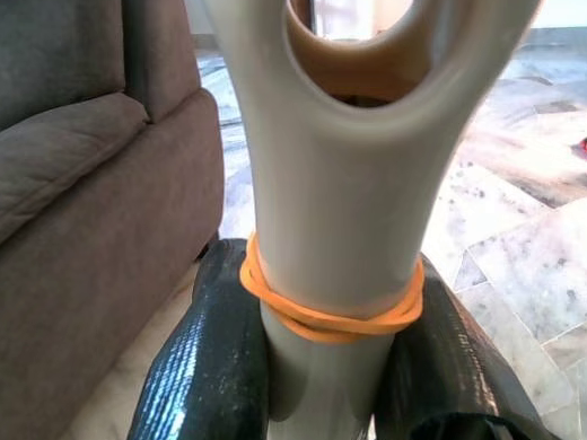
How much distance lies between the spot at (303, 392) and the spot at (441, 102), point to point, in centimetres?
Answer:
4.9 centimeters
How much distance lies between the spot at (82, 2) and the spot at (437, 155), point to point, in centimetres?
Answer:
93.7 centimeters
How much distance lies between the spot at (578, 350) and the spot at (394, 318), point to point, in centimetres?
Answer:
111.5 centimeters
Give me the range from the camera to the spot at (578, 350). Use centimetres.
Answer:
97.4 centimeters
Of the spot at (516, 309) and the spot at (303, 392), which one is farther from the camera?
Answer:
the spot at (516, 309)
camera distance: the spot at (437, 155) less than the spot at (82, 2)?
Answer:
yep
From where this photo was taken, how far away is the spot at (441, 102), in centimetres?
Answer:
7.1 centimeters
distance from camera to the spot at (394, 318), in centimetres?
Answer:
6.4 centimeters
